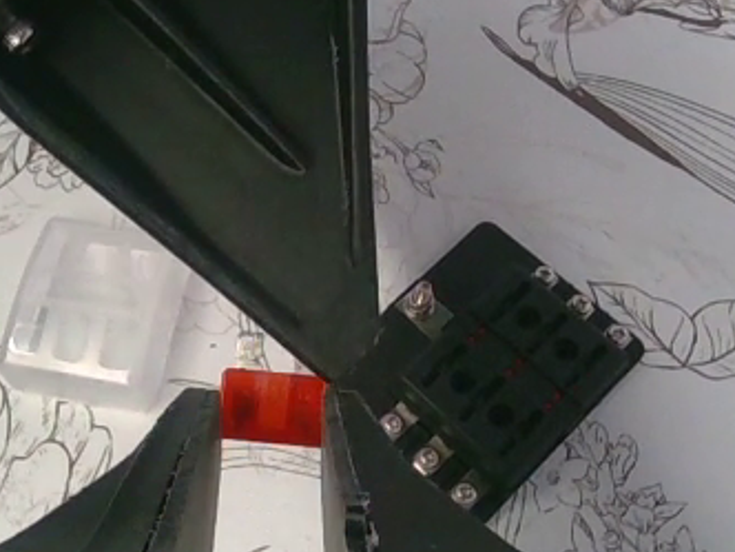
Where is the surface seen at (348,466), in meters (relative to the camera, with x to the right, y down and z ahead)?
(-0.002, 0.023, 0.105)

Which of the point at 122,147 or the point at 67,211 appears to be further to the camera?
the point at 67,211

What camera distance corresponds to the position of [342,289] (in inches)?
5.72

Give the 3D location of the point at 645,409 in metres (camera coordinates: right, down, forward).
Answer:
(0.089, 0.043, 0.288)

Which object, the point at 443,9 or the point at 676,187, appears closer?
the point at 676,187

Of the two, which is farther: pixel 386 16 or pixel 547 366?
pixel 386 16

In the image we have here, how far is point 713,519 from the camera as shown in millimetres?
272

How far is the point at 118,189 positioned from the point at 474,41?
0.257 metres

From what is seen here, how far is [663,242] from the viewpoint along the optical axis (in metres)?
0.316

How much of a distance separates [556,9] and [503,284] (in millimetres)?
141

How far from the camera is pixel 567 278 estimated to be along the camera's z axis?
0.309 meters

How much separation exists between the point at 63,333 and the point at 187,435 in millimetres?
179

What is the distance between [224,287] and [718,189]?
0.243 m

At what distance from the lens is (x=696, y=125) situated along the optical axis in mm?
340

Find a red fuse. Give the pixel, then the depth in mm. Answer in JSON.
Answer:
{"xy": [277, 409], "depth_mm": 148}

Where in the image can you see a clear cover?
(91, 318)

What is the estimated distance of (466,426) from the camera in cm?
26.2

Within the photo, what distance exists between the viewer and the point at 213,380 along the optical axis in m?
0.287

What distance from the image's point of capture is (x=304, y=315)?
144 millimetres
